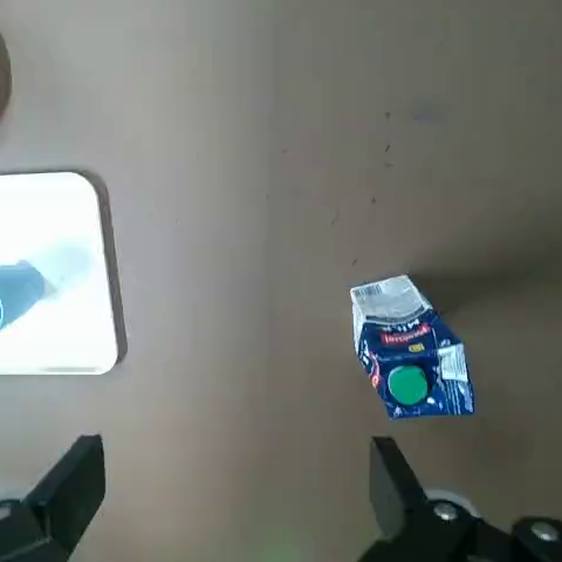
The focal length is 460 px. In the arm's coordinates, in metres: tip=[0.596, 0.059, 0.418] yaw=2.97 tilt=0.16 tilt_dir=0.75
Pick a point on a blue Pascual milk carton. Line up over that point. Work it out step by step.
Blue Pascual milk carton: at (410, 354)
Going straight down, the gripper lands at: (291, 246)
Error right in the image: about 0.108 m
Error up in the image: about -0.058 m
Image right, in the arm's axes = (cos(yaw), sin(yaw)) = (cos(2.97), sin(2.97)) = (-0.985, 0.171)
Image up, in the arm's axes = (-sin(yaw), cos(yaw)) = (-0.171, -0.985)
Move = error right * image right + error up * image up = 0.108 * (-0.985, 0.171) + (-0.058) * (-0.171, -0.985) = (-0.096, 0.076) m
New position = tip + move = (0.596, 0.059) + (-0.096, 0.076) = (0.500, 0.135) m
Length of the move = sqrt((-0.096)^2 + 0.076^2) = 0.122 m
Lined up already (within 0.02 m)? 0.122 >= 0.02, so no
